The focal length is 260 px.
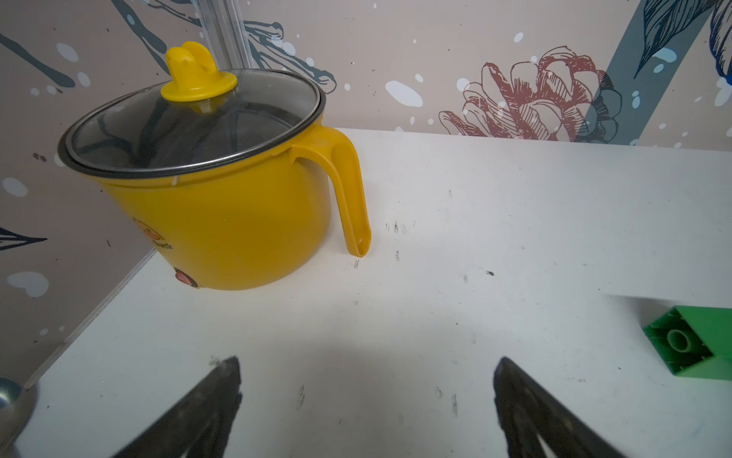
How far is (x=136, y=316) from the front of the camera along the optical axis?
20.9cm

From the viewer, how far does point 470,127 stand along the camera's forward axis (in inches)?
16.97

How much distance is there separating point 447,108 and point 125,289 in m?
0.460

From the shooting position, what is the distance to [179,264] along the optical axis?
0.194m

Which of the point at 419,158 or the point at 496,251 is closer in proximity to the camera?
the point at 496,251

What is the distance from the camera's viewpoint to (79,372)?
7.11 inches

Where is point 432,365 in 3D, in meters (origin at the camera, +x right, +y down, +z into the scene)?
(0.048, 0.092, 0.179)

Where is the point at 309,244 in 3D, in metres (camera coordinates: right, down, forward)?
(-0.048, 0.017, 0.227)

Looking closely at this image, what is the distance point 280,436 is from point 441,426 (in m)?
0.097

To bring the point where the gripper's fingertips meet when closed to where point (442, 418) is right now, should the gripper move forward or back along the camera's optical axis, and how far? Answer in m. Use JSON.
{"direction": "forward", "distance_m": 0.062}

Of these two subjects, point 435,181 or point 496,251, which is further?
point 435,181

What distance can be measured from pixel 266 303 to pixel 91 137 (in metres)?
0.151

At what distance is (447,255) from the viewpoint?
24.5cm

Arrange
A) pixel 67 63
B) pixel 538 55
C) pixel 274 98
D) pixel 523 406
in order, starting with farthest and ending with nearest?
1. pixel 538 55
2. pixel 67 63
3. pixel 274 98
4. pixel 523 406

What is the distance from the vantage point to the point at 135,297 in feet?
0.727

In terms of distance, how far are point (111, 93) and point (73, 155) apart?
0.581 feet

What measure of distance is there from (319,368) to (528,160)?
36.1 cm

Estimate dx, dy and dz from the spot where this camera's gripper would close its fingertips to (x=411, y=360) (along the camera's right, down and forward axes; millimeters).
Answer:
(33, 39, 86)

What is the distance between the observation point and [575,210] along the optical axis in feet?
0.936

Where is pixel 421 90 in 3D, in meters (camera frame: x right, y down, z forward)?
(0.091, -0.199, 0.410)

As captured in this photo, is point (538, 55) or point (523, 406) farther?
point (538, 55)

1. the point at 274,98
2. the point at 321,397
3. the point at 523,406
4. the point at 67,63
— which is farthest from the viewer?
the point at 67,63

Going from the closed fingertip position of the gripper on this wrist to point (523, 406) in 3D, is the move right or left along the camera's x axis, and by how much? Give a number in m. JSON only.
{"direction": "right", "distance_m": 0.048}

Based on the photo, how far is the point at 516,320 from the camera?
19.9 centimetres

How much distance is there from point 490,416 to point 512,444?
0.091 metres

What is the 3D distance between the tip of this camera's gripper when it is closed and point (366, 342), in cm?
10.0

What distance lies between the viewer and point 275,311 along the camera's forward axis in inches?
8.25
